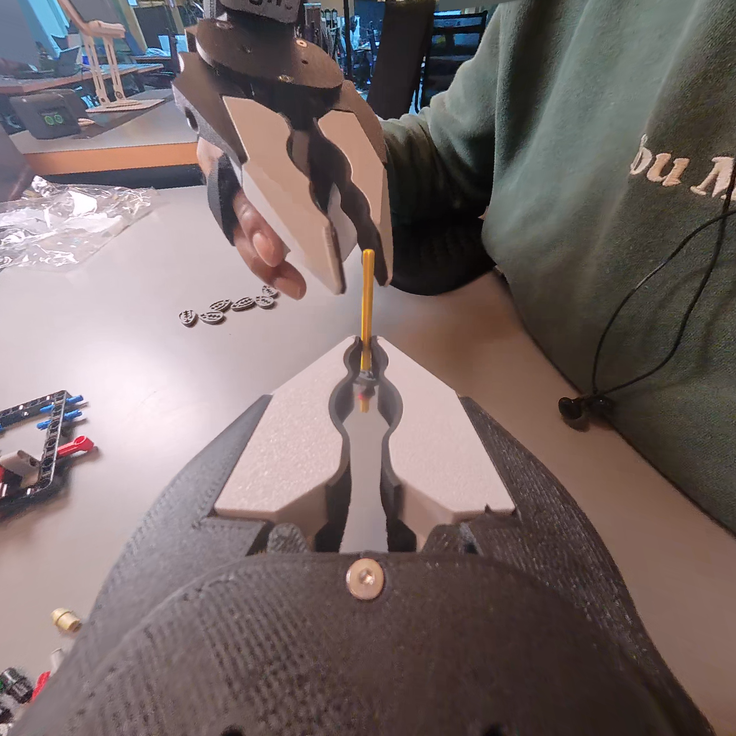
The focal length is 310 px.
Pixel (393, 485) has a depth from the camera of 71 millimeters.
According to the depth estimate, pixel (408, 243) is 348 millimeters from the camera.
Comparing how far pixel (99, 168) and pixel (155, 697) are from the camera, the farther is pixel (99, 168).
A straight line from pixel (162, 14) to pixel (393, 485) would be 7195 millimeters long.
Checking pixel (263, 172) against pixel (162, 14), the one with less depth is pixel (263, 172).
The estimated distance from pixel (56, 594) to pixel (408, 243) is 375 millimeters.
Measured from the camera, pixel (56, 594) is 150 millimeters away.
